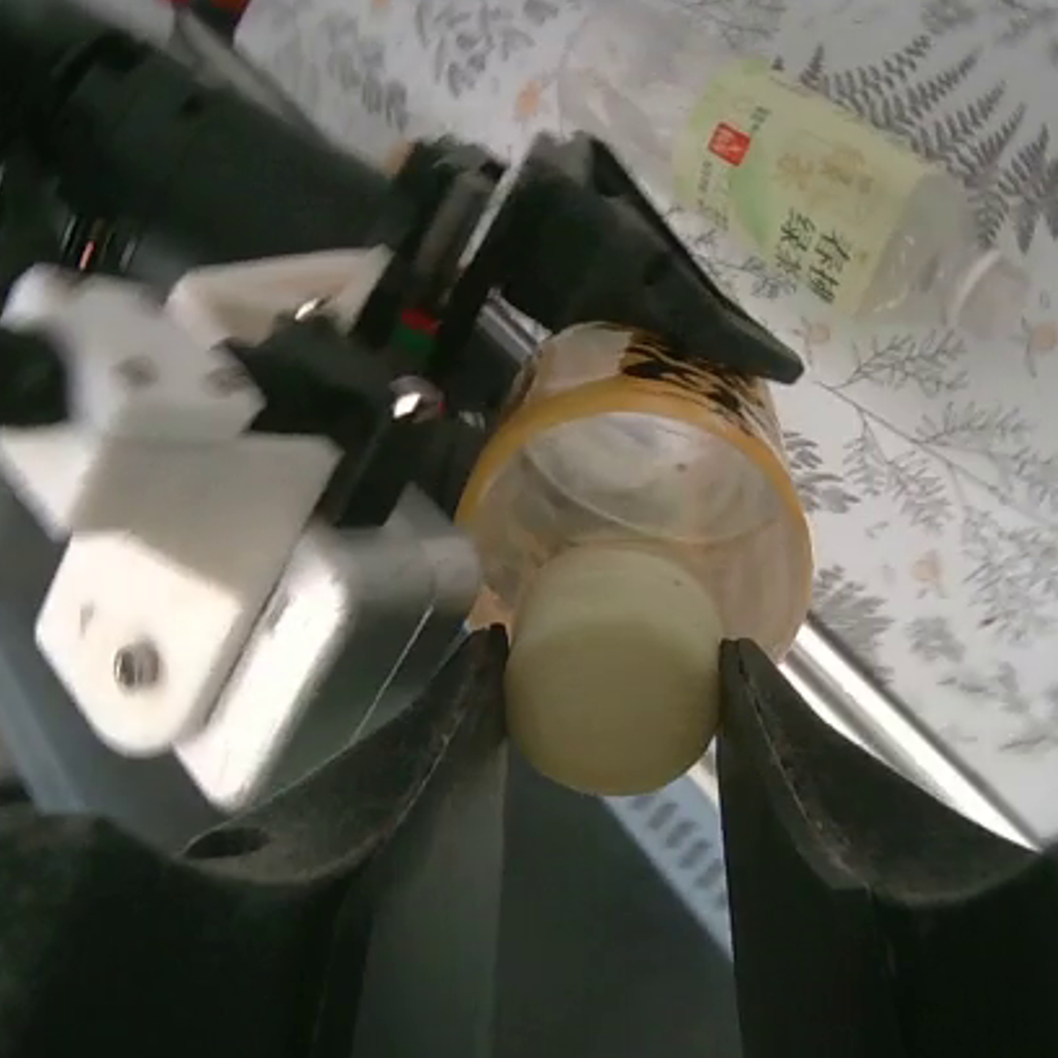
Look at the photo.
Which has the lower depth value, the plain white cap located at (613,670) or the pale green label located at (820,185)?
the plain white cap

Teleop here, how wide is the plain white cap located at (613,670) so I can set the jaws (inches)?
about 1.1 inches

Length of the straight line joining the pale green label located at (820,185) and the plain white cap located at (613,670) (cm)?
about 28.2 centimeters

